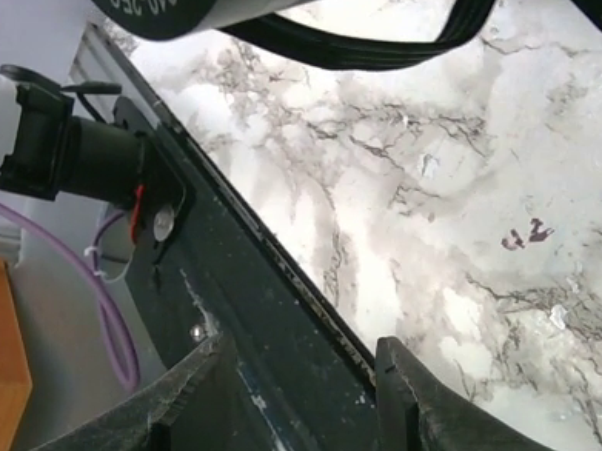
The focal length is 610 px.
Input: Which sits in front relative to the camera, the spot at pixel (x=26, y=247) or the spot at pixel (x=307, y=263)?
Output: the spot at pixel (x=307, y=263)
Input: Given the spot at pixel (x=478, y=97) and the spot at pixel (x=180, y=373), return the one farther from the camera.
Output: the spot at pixel (x=478, y=97)
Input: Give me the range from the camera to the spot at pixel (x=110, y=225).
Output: about 56.3 centimetres
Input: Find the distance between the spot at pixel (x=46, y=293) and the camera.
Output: about 67.5 centimetres
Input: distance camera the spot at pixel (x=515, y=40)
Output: about 25.8 centimetres
